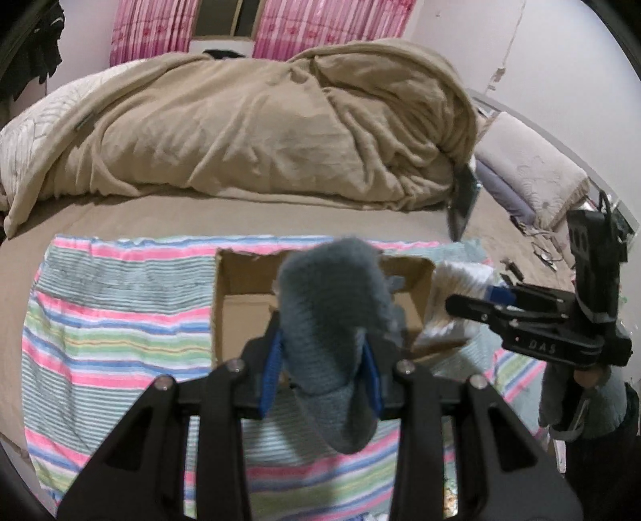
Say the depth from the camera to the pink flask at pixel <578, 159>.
I can't answer that: there isn't a pink flask in the photo.
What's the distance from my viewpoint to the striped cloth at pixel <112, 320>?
approximately 19.4 cm
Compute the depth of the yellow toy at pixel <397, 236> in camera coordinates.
I'd need a view that shows the yellow toy, and this one doesn't.
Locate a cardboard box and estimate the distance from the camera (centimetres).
<240, 296>, 25.5 cm
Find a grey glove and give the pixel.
<332, 320>
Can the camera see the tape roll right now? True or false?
false
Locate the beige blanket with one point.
<261, 128>
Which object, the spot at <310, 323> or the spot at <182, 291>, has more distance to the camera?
the spot at <182, 291>
